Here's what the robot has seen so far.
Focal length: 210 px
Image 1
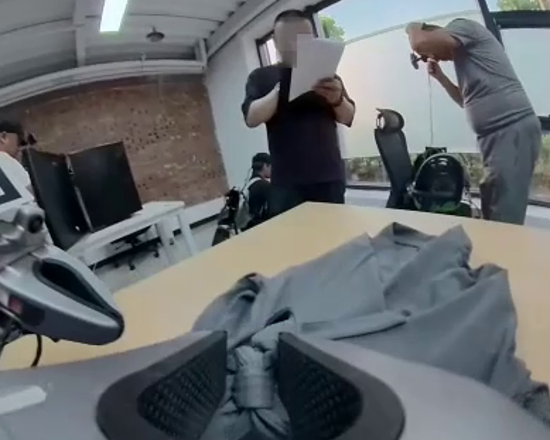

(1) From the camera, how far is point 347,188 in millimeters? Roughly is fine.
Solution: 2429
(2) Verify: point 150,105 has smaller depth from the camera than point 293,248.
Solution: No.
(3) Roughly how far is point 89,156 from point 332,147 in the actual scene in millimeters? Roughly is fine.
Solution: 1315
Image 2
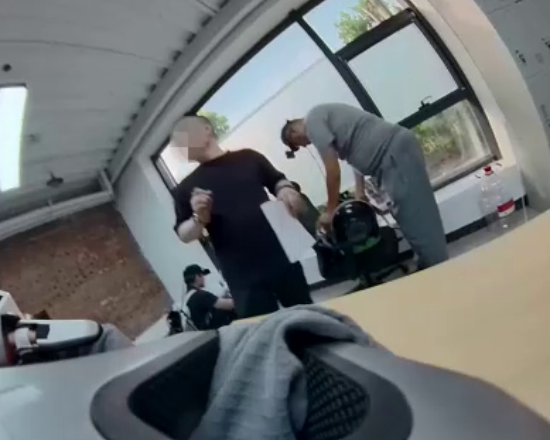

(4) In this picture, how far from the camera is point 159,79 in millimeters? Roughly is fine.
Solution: 1881
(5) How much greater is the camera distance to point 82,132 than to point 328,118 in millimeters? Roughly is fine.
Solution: 619
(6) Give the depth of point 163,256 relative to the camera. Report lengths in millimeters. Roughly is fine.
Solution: 2937
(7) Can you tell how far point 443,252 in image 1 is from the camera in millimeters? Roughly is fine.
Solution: 278
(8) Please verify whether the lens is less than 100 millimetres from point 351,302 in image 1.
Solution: No.
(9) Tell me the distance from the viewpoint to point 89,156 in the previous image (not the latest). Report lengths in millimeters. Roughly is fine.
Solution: 934
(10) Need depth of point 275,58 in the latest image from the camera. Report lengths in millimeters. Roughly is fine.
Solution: 1877
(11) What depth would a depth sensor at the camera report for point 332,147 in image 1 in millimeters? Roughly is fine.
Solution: 958
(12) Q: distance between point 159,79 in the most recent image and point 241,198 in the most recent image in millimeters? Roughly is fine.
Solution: 2057
